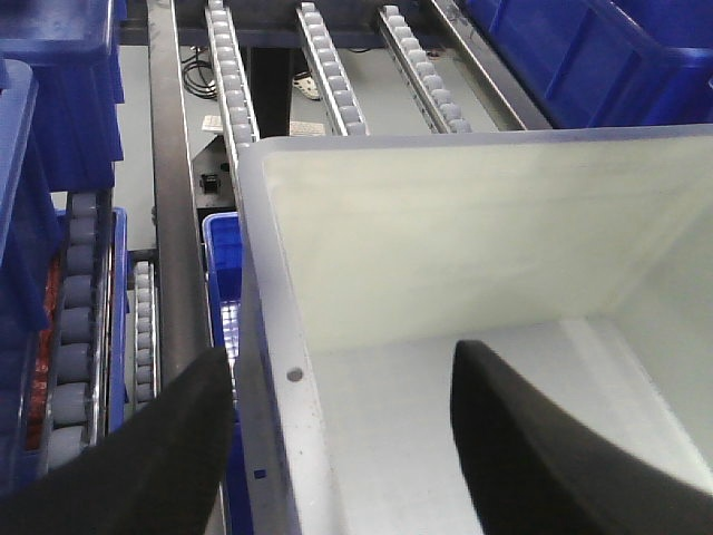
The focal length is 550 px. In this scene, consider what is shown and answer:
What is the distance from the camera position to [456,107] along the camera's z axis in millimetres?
728

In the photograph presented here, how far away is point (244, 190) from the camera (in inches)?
10.80

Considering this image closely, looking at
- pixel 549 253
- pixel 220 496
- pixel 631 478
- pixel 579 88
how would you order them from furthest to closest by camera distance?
pixel 579 88
pixel 549 253
pixel 220 496
pixel 631 478

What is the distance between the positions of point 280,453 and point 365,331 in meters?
0.276

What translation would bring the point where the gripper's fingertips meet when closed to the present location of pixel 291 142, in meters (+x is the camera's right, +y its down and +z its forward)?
(-0.030, -0.084, 0.173)

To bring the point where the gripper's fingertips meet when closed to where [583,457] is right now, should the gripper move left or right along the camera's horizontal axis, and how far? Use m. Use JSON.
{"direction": "right", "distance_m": 0.032}

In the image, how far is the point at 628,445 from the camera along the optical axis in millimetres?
439

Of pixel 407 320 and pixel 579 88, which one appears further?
pixel 579 88

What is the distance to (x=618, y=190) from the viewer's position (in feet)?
1.305

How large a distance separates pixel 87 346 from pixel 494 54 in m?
0.682

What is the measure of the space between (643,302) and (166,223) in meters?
0.433

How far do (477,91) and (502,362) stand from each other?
2.514 feet

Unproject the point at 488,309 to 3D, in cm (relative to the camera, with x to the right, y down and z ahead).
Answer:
(12.7, 6.0, 48.9)

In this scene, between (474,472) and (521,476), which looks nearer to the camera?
(521,476)

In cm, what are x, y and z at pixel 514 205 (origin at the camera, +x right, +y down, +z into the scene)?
(11.7, -2.5, 38.1)

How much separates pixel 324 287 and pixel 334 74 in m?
0.444

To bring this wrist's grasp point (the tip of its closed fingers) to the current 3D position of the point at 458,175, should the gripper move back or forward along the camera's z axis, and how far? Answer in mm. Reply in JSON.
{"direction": "forward", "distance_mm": 223}

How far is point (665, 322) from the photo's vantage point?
1.611 ft

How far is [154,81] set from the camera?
0.617 metres

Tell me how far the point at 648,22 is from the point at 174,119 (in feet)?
2.429

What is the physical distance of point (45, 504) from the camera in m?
0.063

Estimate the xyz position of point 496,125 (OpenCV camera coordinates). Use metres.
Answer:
(0.205, -0.159, 0.751)

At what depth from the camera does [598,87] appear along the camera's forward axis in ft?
2.197

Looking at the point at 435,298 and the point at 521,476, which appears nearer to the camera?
the point at 521,476

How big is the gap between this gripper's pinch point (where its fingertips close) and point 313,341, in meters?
0.339

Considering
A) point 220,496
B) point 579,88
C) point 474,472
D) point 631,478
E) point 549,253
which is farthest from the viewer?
point 579,88

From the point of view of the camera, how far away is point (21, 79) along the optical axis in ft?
1.264
